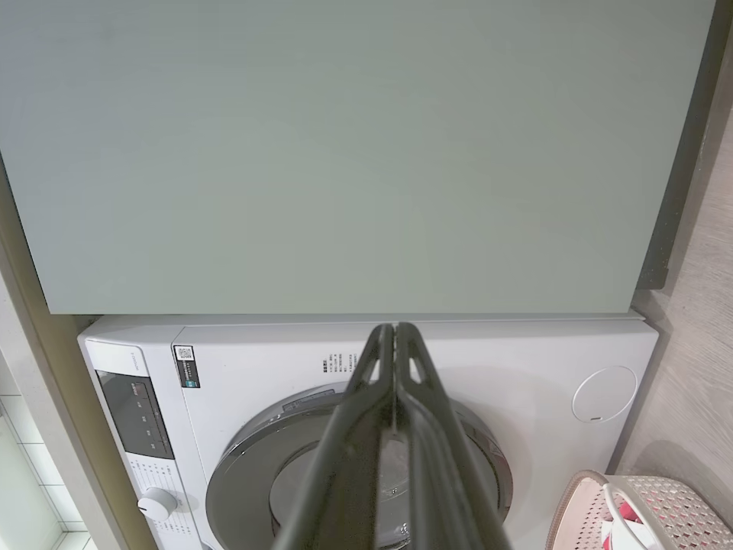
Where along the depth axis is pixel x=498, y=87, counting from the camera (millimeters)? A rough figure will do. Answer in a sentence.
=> As far as I can tell, pixel x=498, y=87 is 441 millimeters from the camera.
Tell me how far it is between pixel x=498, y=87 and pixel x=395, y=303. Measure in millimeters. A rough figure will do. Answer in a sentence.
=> The segment joining pixel x=498, y=87 and pixel x=395, y=303 has a length of 294 millimeters.
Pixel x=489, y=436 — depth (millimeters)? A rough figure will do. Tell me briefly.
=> Pixel x=489, y=436 has a depth from the camera of 547 millimeters.
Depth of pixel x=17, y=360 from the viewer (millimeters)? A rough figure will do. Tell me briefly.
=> Measured from the camera, pixel x=17, y=360 is 507 millimeters away.
